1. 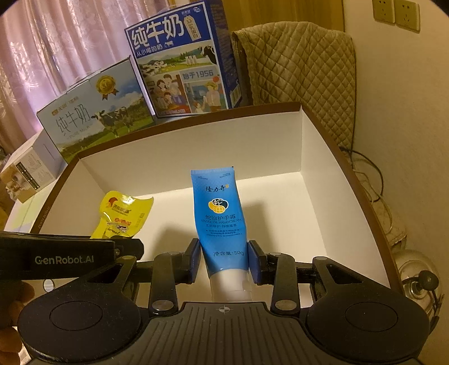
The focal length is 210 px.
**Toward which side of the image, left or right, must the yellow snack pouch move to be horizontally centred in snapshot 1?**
right

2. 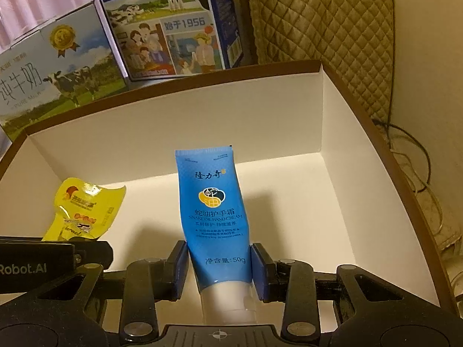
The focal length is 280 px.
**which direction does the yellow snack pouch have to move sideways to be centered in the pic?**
right

